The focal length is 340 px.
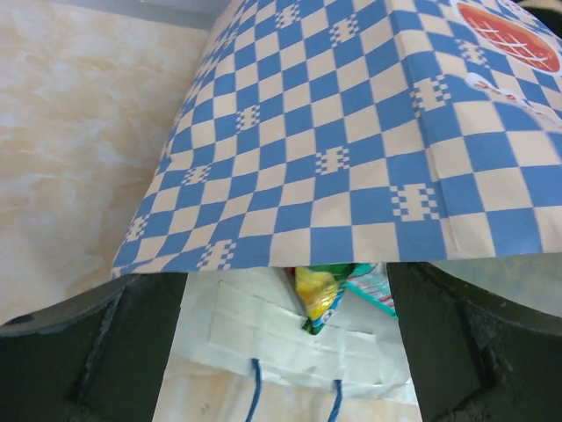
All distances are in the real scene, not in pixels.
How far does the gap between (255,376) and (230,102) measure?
17.2 cm

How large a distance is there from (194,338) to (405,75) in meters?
0.178

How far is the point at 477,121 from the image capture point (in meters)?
0.103

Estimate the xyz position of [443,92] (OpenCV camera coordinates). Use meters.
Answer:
(0.051, -0.038, 0.110)

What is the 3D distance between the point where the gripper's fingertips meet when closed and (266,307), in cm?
10.4

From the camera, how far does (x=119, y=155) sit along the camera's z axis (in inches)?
8.16

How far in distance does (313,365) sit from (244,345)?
0.063 metres

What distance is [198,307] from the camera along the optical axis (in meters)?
0.212

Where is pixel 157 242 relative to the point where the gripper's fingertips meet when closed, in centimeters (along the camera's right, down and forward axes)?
(-5.1, -0.7, -1.5)

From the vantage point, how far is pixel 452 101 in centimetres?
10.8

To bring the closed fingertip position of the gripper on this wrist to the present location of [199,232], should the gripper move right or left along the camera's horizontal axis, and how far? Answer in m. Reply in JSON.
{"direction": "left", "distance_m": 0.033}

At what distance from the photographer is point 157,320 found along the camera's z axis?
0.380 feet

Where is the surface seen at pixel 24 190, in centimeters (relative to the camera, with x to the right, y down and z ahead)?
(-13.0, -1.1, 16.9)

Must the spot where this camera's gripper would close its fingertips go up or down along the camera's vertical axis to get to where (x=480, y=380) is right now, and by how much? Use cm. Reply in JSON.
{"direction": "down", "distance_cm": 1.9}

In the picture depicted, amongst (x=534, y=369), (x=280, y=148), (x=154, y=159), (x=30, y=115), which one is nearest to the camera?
(x=534, y=369)

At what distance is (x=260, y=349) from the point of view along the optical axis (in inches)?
9.08

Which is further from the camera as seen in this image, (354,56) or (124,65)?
(124,65)

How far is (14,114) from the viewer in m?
0.176

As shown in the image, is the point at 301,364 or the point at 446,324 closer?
the point at 446,324

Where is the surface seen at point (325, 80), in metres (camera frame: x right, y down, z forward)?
(0.016, -0.053, 0.138)

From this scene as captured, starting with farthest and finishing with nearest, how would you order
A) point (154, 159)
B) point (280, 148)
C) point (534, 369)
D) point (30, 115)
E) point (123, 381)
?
point (154, 159) > point (30, 115) > point (280, 148) > point (123, 381) > point (534, 369)

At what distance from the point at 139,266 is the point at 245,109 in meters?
0.079

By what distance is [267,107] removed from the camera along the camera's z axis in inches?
5.76

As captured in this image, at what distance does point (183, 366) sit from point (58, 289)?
79mm

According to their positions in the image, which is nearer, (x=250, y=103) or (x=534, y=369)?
(x=534, y=369)

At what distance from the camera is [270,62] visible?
15.6 cm

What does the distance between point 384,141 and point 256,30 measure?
9.8 cm
